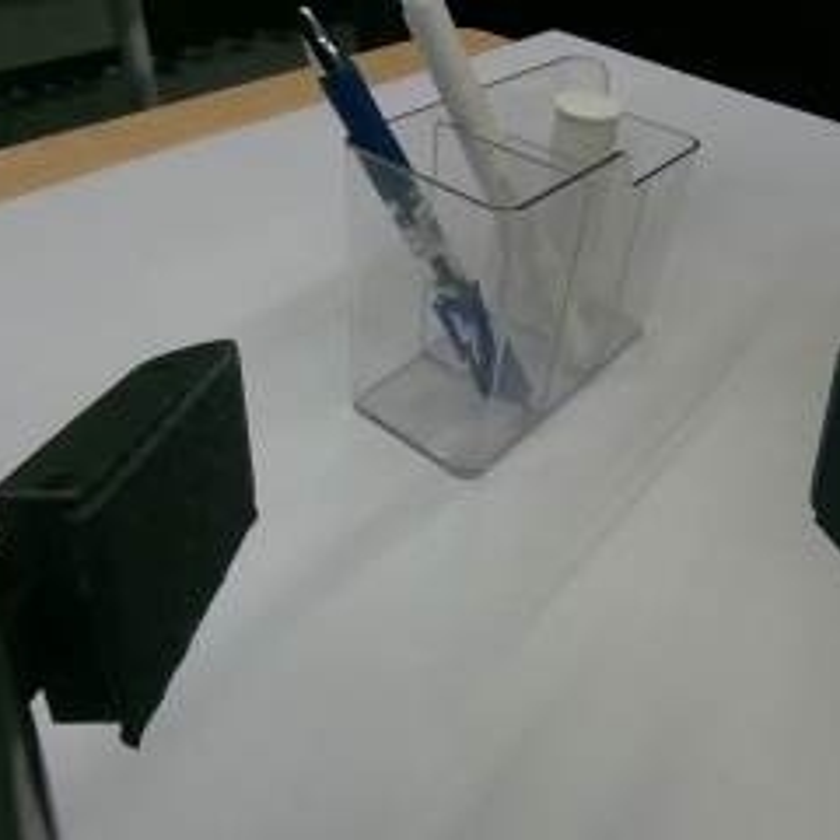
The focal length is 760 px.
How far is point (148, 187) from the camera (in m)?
0.39
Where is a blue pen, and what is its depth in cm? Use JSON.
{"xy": [460, 313], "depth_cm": 22.8}
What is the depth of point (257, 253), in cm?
36.0
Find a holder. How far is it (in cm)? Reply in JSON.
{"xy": [470, 362], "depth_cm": 23.9}
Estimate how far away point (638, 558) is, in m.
0.25
